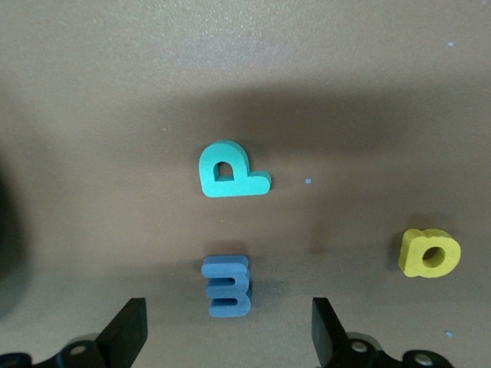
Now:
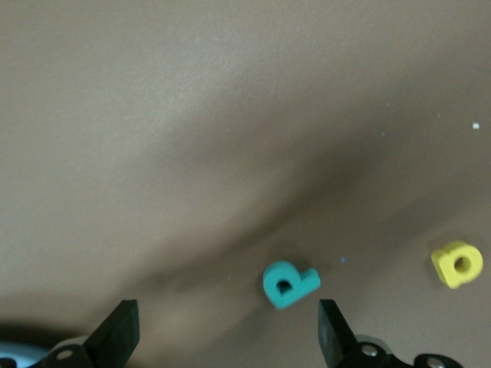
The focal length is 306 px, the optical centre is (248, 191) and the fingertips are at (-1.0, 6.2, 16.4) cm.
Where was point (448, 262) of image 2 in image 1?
[421, 246]
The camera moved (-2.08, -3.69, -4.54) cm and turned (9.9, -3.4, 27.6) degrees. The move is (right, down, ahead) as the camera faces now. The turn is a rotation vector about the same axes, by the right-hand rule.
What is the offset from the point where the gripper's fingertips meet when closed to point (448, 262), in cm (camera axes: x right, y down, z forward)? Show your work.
Match in image 1: (421, 246)
Lens distortion: small
Without the rotation = (421, 246) rotated by (-9.9, 3.4, -27.6) degrees = (469, 206)
Disparity in y = 206 - 262 = -56 px
Pixels from centre = 206 - 191 = 15 px
Depth = (focal length * move down - pixels from centre * move ahead) / disparity = (306 * (-3.69) - 15 * (-4.54)) / (-56) = (-1129.14 - (-68.1)) / (-56) = -1061.04 / (-56) = 18.9 cm
Right of the camera = (x - centre x) * depth / focal length = (448 - 248) * 18.9 / 306 = 12.4 cm
Down from the camera = (y - centre y) * depth / focal length = (262 - 191) * 18.9 / 306 = 4.4 cm
From the fingertips = (right, down, depth) - fingertips = (12.4, 4.4, 18.9) - (-1.0, 6.2, 16.4) = (13.4, -1.8, 2.5) cm
If I closed now, would that point be between the fingertips? no
